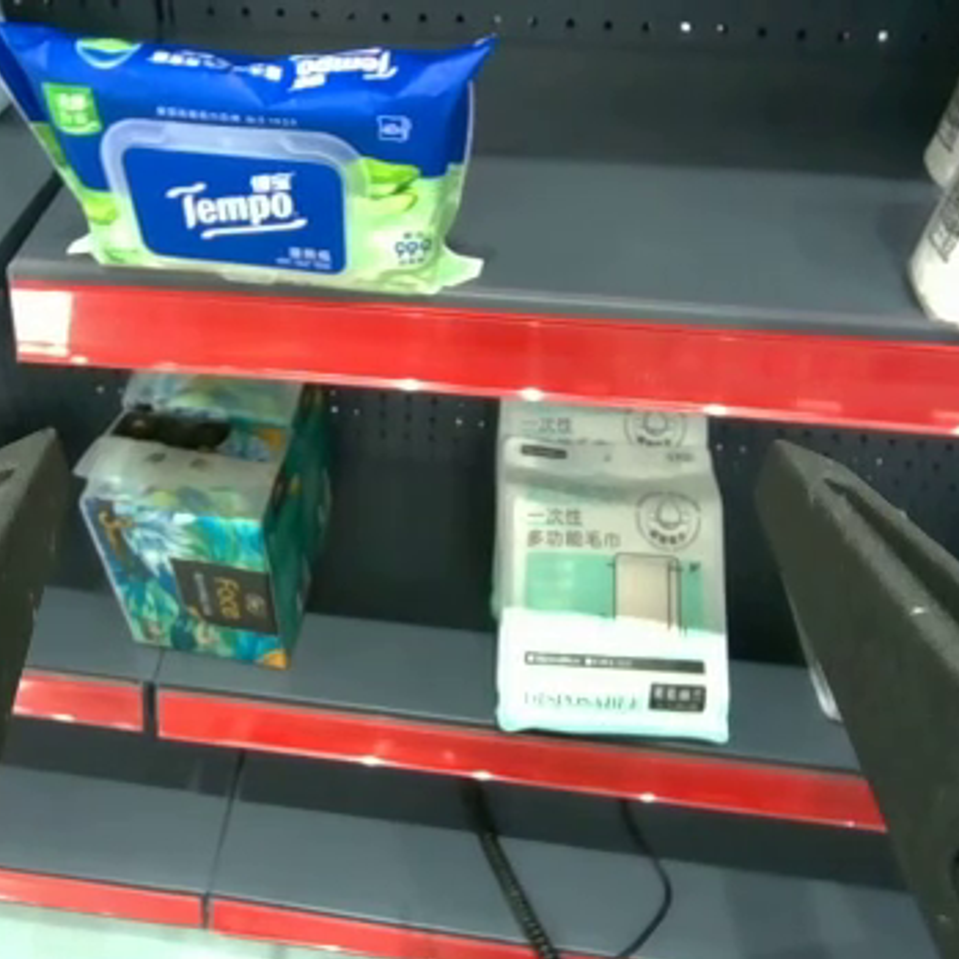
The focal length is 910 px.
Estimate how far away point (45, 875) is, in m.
0.928
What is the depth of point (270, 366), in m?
0.420
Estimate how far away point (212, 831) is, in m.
0.955
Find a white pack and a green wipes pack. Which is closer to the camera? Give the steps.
White pack: pixel (611, 509), depth ≈ 69.3 cm
Green wipes pack: pixel (262, 168), depth ≈ 35.4 cm
Depths: 35.4 < 69.3
Closer to the camera: green wipes pack
